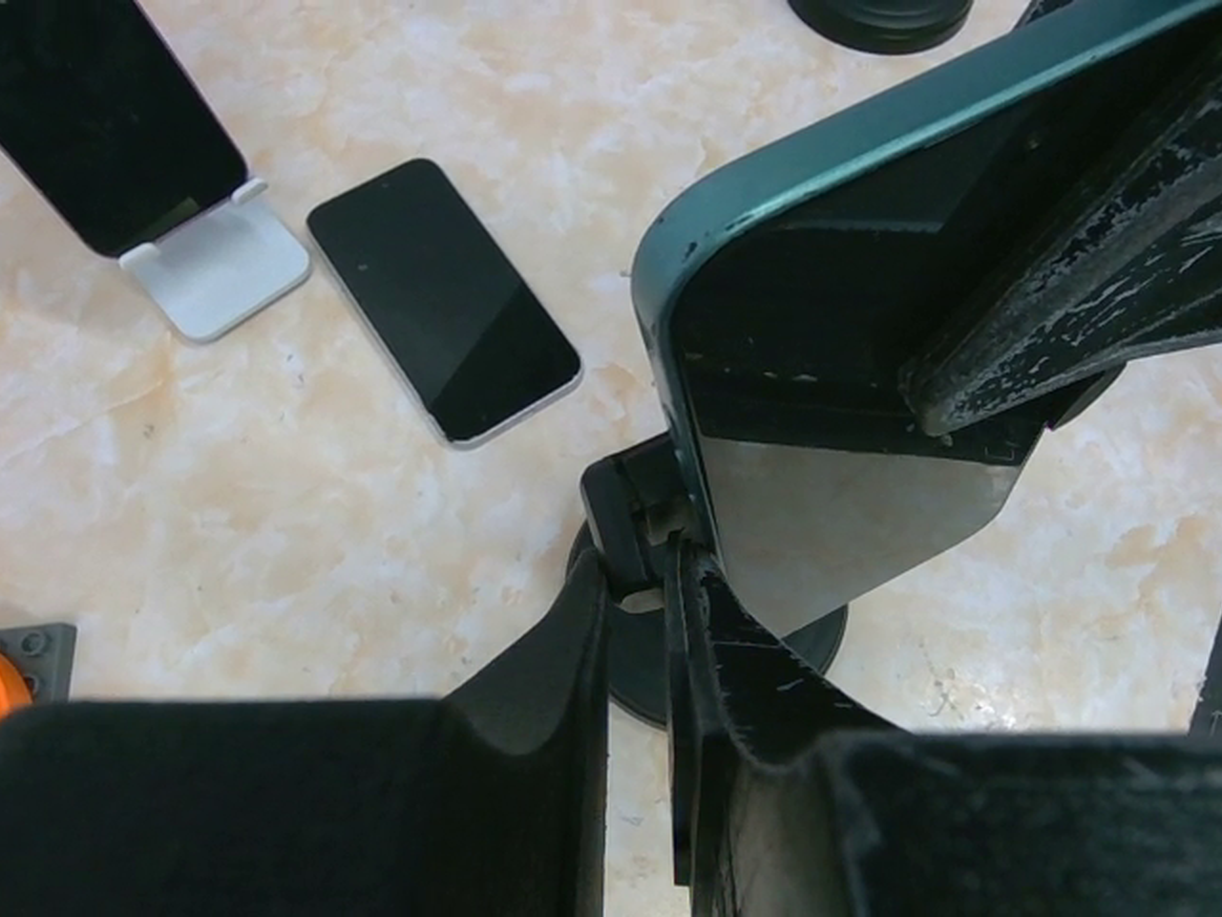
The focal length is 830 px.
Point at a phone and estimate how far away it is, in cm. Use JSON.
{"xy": [480, 348], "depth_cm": 37.1}
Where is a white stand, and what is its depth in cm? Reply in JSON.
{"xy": [226, 262], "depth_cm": 38.1}
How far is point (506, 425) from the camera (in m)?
0.360
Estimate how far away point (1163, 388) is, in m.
0.390
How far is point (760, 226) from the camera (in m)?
0.076
